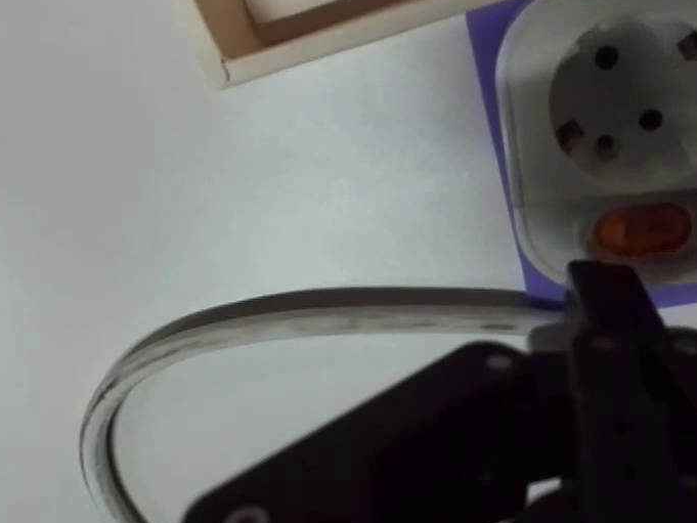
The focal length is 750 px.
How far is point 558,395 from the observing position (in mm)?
120

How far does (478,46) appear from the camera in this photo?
193 millimetres

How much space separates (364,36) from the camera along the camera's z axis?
0.18 m

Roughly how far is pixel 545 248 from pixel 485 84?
0.05 m

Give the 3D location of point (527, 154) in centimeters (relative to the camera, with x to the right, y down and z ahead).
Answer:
(4.1, -2.5, 16.9)

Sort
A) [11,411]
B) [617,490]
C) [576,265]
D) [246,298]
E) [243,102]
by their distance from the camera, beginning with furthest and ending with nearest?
[11,411], [246,298], [243,102], [576,265], [617,490]

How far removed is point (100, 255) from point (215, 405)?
0.206ft

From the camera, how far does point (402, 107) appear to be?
0.692 feet

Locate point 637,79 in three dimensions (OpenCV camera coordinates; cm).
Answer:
(6.9, -4.4, 17.1)

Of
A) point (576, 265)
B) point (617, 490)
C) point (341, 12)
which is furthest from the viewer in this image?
point (341, 12)

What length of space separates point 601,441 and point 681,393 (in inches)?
1.03

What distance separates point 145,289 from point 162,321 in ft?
0.04

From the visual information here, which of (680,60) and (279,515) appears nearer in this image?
(279,515)

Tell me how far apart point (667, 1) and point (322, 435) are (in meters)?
0.11

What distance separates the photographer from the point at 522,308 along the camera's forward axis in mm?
227

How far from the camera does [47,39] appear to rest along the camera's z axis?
8.95 inches

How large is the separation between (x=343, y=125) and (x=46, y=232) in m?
0.10

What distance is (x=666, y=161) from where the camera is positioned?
0.544 feet

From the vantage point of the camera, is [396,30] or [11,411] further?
[11,411]

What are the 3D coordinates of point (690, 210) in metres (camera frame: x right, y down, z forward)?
(0.078, -0.012, 0.163)

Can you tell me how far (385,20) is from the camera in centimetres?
17.5

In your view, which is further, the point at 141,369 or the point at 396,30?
the point at 141,369

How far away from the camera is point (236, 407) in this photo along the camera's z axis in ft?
0.88
